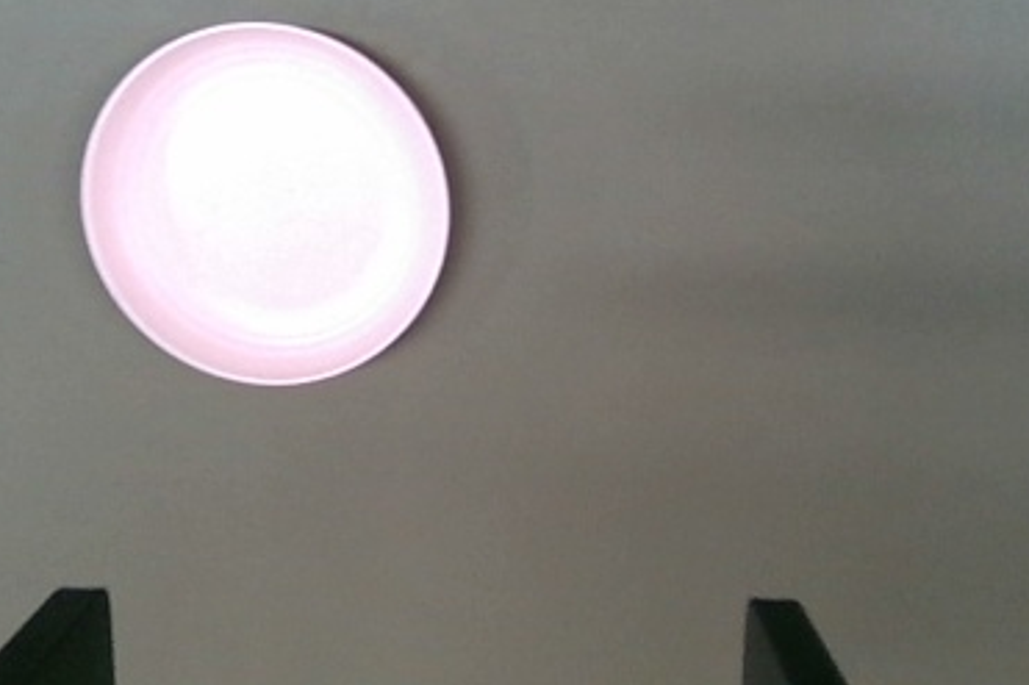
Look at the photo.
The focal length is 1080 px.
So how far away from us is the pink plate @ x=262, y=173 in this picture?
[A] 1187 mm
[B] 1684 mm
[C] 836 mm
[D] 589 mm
[D]
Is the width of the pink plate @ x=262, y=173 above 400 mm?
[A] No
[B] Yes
[A]
